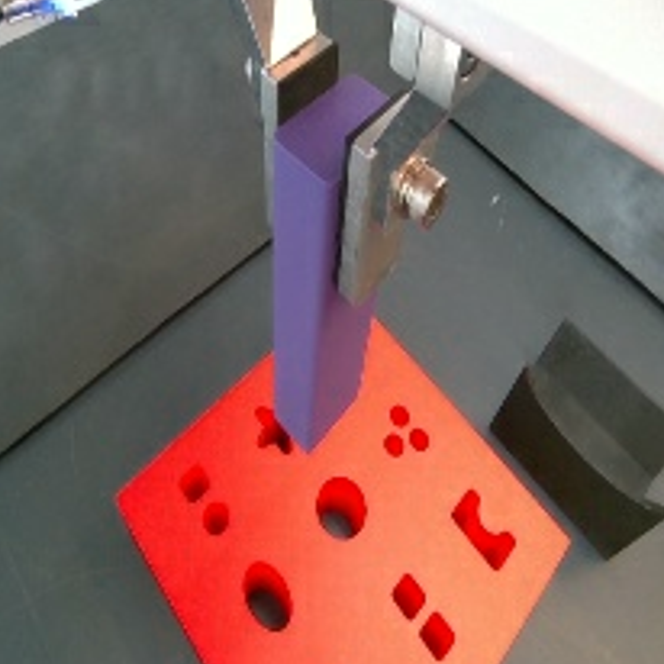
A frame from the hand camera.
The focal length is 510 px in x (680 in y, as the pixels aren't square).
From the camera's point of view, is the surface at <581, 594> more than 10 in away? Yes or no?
yes
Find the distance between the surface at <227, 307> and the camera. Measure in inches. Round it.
around 19 in
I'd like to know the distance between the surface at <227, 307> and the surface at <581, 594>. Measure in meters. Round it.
around 0.35 m
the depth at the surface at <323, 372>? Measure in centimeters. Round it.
around 17 cm
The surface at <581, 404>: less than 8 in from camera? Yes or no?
no
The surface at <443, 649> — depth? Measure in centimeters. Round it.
around 34 cm
